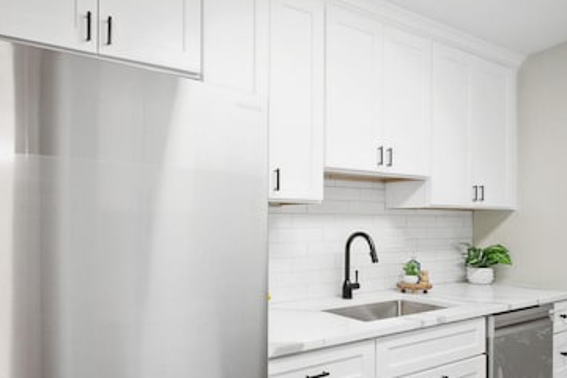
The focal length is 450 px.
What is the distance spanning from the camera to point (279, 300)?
2.29m

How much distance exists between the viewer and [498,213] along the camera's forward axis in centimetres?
327

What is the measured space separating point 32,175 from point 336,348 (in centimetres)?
124

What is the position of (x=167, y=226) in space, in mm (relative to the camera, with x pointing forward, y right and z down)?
(1089, -293, 94)

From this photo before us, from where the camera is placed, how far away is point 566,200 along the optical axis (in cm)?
296

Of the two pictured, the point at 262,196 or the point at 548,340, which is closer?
the point at 262,196

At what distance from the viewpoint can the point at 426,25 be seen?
2653 millimetres

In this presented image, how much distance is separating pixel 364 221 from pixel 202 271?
1.72 meters

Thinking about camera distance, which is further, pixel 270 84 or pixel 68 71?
pixel 270 84

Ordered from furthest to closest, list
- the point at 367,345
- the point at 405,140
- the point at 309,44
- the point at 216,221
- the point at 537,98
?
the point at 537,98 > the point at 405,140 > the point at 309,44 > the point at 367,345 > the point at 216,221

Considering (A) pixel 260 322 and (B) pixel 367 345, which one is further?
(B) pixel 367 345

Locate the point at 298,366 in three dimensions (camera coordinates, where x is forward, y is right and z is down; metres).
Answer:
(1.54, 0.05, 0.63)

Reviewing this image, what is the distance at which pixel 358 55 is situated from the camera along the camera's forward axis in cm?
234

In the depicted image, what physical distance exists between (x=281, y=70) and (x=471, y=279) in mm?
2023

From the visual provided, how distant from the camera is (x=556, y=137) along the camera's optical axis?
3.04 metres

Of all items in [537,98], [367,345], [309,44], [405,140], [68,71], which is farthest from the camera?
[537,98]

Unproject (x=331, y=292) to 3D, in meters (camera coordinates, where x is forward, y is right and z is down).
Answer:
(2.53, 0.26, 0.59)

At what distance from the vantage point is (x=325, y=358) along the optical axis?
5.36ft

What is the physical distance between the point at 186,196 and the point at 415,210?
2.18m

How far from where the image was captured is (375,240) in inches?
109

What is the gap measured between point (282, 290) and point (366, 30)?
4.60ft

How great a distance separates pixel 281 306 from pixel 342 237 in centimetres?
59

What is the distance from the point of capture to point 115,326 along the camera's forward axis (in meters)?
0.98
